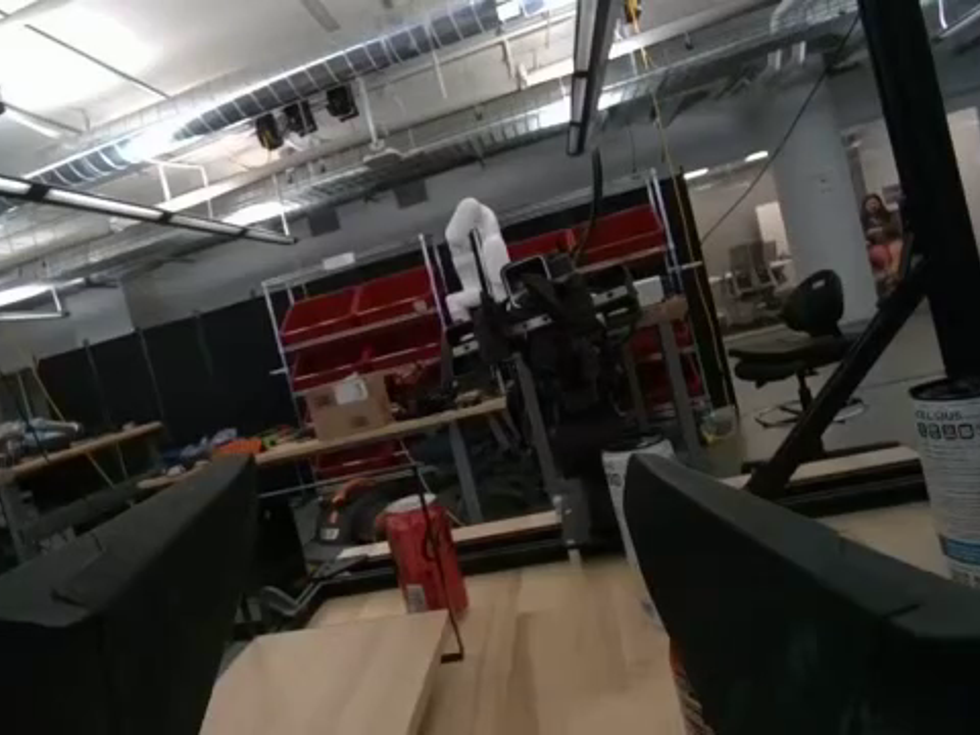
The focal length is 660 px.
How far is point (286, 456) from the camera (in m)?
2.950
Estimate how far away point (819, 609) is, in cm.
6.8
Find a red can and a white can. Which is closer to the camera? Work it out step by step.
Red can: at (421, 542), depth ~ 65.2 cm
White can: at (966, 409), depth ~ 44.0 cm
Comparison: 44.0 < 65.2
Closer to the camera: white can
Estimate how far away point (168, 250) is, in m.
4.795
